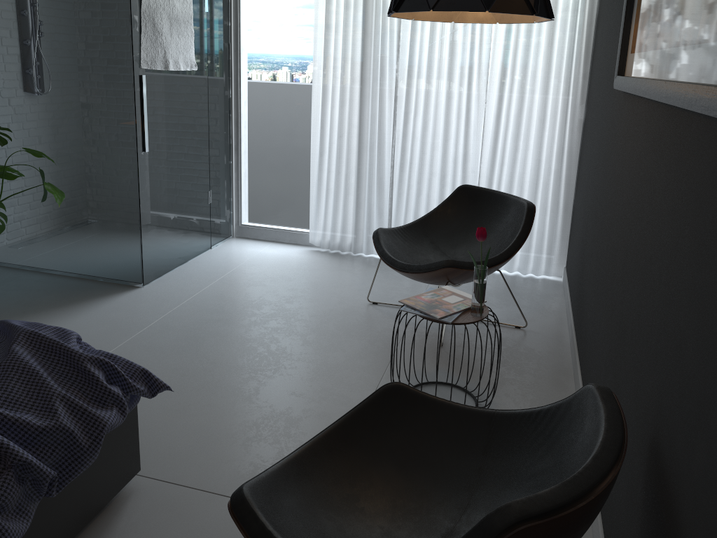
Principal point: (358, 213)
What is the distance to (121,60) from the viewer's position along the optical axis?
3490 mm

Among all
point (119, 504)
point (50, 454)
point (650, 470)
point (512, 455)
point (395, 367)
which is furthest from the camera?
point (395, 367)

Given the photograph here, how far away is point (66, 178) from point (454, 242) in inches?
93.9

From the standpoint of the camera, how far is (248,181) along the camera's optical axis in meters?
4.84

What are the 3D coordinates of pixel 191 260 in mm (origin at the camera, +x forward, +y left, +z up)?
(4307, 1163, -328)

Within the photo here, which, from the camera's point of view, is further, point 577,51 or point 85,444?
point 577,51

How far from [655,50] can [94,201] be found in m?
3.19

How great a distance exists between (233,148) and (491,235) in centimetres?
216

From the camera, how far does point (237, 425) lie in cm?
242

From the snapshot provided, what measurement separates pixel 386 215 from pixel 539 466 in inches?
119

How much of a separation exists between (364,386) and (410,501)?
3.69 feet

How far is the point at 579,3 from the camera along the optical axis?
3.82 m

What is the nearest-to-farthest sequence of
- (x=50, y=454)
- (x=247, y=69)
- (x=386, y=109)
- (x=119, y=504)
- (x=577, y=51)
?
(x=50, y=454) < (x=119, y=504) < (x=577, y=51) < (x=386, y=109) < (x=247, y=69)

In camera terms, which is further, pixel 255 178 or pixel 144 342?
pixel 255 178

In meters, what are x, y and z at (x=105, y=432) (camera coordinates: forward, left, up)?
(1.60, 0.65, -0.57)

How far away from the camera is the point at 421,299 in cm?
257

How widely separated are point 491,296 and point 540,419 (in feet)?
7.53

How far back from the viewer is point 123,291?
371 cm

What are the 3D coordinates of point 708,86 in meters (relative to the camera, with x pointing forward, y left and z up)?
(1.08, -0.61, 0.22)

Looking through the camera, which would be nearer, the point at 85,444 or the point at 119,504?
the point at 85,444

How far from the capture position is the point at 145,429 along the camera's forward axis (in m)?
2.37

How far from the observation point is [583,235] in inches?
128

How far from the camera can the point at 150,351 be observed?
2987mm
